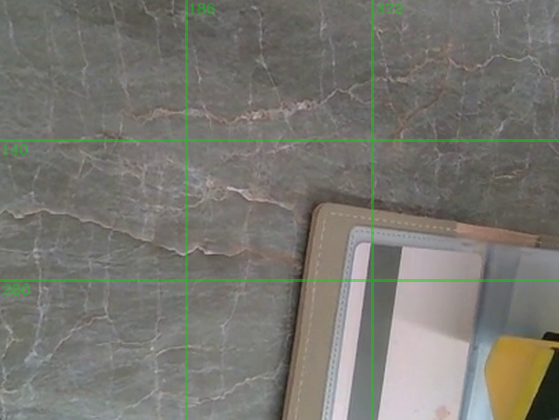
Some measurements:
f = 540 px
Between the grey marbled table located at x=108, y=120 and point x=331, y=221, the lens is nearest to the grey marbled table located at x=108, y=120.
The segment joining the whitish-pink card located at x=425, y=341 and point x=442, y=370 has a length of 0.014 metres.
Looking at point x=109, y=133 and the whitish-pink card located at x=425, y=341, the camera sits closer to point x=109, y=133.
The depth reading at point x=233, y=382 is 0.181 metres.
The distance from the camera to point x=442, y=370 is 0.201 metres.
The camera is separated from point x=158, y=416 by 0.173 metres.
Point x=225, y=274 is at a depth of 0.178 metres.
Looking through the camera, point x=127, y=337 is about 0.167 metres away.
